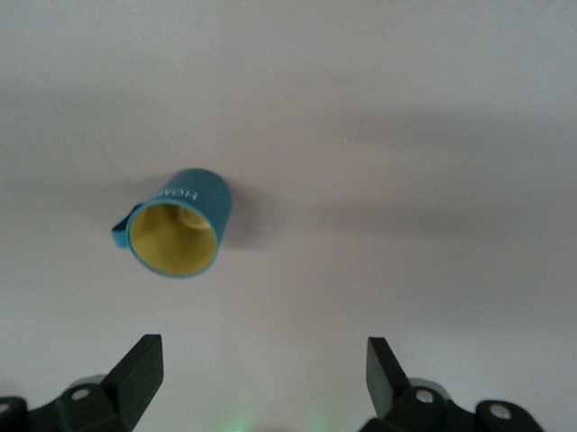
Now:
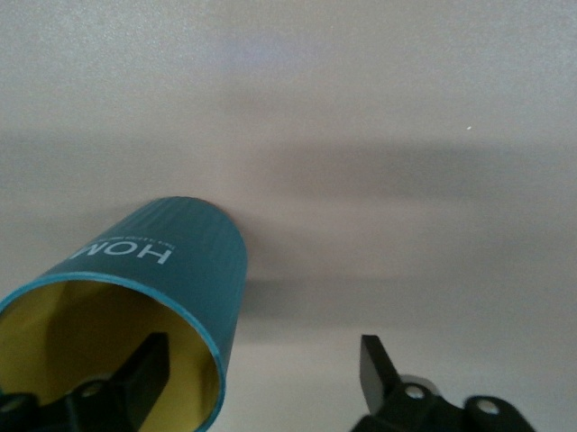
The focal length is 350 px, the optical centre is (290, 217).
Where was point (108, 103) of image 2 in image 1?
[162, 119]
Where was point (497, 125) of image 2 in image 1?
[360, 137]
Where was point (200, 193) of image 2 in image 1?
[208, 166]
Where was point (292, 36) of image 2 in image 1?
[255, 90]
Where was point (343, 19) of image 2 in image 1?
[280, 83]
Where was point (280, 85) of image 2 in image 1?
[249, 113]
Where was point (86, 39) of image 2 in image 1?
[153, 88]
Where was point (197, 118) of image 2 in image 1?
[207, 128]
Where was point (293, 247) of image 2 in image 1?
[256, 196]
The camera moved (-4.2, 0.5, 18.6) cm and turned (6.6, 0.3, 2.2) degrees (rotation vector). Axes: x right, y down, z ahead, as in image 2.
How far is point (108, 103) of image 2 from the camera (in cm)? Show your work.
Match in image 1: (162, 119)
Lens distortion: small
Corrected for the turn = (162, 119) rotated by (-6.6, -0.3, -2.2) degrees = (160, 166)
Shift in y = 166 - 103 = 63 px
Pixels from centre = 166 - 217 = -51 px
Depth = (focal length * move down - pixels from centre * move ahead) / shift = (350 * 0.5 - (-51) * 18.6) / 63 = (175 - (-948.6)) / 63 = 1123.6 / 63 = 17.8 cm
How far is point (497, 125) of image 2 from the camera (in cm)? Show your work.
Match in image 1: (360, 137)
Lens distortion: small
Corrected for the turn = (360, 137) rotated by (-6.6, -0.3, -2.2) degrees = (354, 176)
Shift in x = 354 - 497 = -143 px
Pixels from centre = 354 - 290 = 64 px
Depth = (focal length * move right - pixels from centre * move ahead) / shift = (350 * (-4.2) - 64 * 18.6) / (-143) = (-1470 - 1190.4) / (-143) = -2660.4 / (-143) = 18.6 cm
